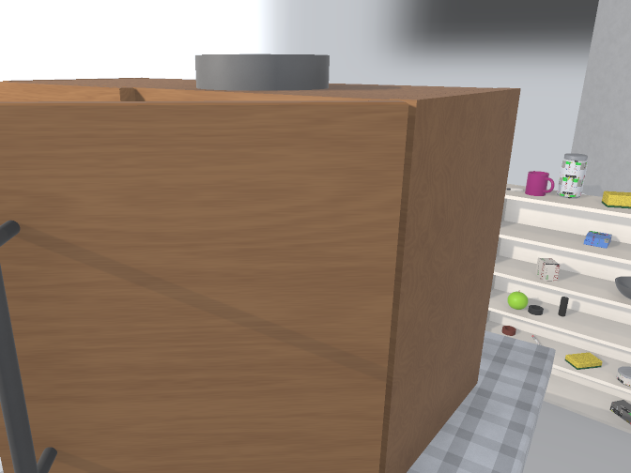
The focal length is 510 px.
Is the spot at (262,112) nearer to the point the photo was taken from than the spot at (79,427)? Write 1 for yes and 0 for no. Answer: 1
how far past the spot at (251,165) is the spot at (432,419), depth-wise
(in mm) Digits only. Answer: 144
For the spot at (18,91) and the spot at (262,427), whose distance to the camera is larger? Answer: spot at (18,91)
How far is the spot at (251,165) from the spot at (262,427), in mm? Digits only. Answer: 158
